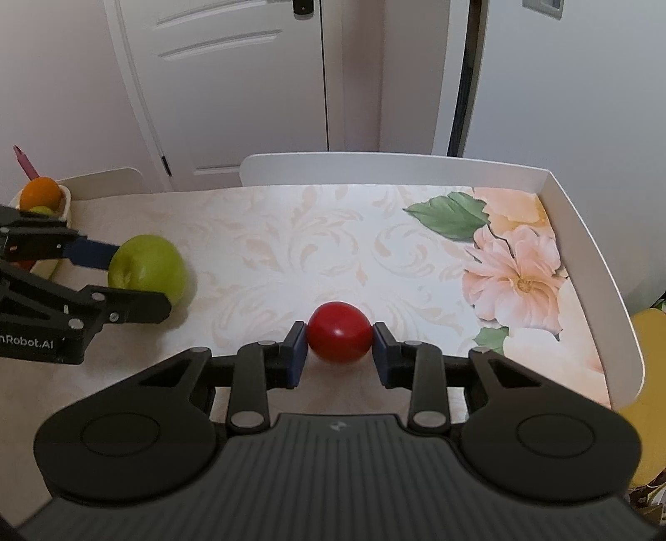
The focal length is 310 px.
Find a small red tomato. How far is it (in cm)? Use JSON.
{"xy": [338, 329], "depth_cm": 13.2}
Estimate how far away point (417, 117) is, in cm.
37.8
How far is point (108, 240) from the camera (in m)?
0.234
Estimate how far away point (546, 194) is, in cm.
22.5
